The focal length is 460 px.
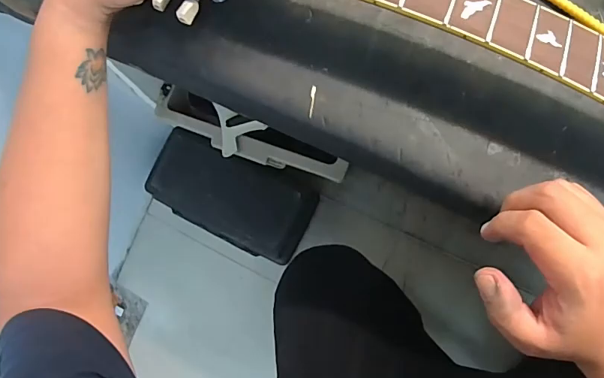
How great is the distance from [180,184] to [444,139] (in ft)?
2.341

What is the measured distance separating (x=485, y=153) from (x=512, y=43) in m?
0.087

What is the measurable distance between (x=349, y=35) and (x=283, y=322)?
0.375 metres

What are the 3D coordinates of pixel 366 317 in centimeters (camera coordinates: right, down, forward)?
(7.6, 15.5, 53.7)

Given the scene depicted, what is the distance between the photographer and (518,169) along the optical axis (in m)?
0.308

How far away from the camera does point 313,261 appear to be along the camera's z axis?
60.6 centimetres

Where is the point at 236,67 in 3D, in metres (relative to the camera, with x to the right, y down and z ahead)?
(-0.051, -0.091, 0.338)

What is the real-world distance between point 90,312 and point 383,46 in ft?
0.971

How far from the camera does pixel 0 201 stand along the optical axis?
11.13 inches

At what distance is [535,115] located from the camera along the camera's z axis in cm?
31.2

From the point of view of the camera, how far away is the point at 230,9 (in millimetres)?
346

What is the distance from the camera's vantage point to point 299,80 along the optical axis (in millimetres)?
331

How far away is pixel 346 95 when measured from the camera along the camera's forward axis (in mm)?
327

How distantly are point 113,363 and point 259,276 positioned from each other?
781mm

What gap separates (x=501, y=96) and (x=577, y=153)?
0.075 metres

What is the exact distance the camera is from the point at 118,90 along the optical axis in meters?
0.870

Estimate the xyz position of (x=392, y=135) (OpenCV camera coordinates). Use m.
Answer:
(0.064, -0.038, 0.322)

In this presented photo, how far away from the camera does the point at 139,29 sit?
1.178ft
